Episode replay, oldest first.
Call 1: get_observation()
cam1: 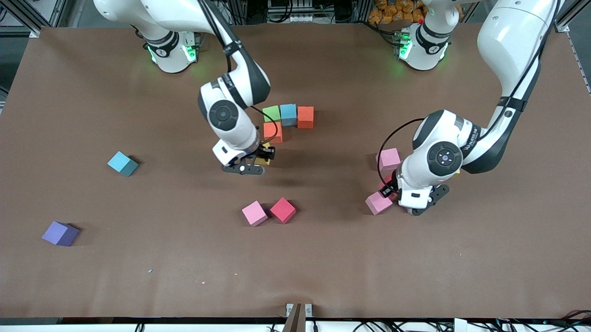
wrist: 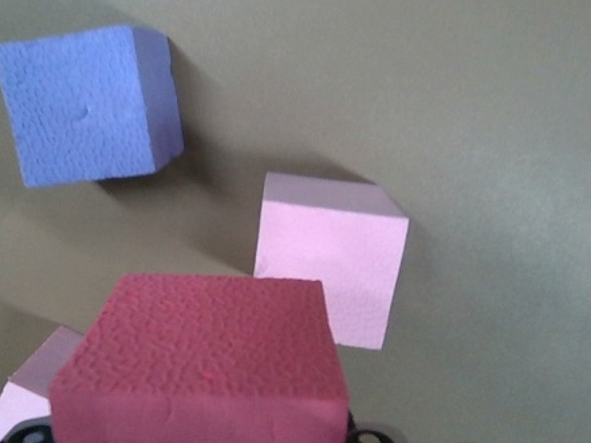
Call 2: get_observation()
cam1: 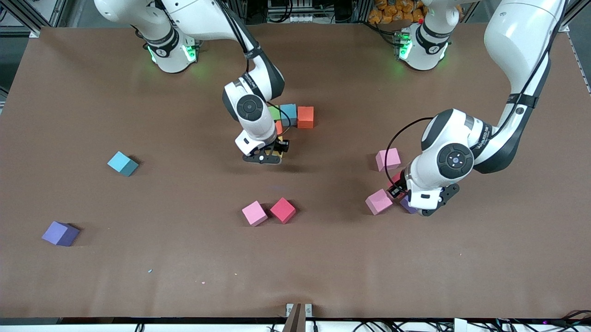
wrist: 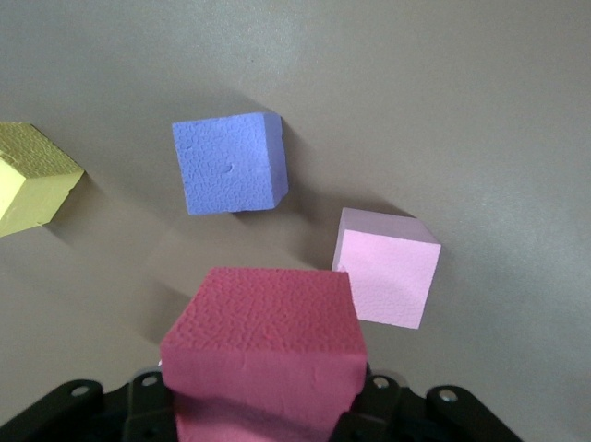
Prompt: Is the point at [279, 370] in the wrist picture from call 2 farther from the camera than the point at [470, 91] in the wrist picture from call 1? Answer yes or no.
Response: No.

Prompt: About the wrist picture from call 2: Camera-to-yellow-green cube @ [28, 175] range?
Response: 247 mm.

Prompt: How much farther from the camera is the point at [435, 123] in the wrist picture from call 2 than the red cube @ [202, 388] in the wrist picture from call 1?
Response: 157 mm.

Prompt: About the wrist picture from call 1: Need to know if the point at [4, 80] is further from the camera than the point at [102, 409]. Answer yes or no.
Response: Yes.

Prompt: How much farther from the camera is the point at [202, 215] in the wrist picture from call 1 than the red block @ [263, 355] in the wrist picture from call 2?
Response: 177 mm.

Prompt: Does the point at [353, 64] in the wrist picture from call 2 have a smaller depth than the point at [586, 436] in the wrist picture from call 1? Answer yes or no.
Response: Yes.

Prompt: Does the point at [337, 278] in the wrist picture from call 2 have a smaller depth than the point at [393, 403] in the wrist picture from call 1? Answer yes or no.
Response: Yes.

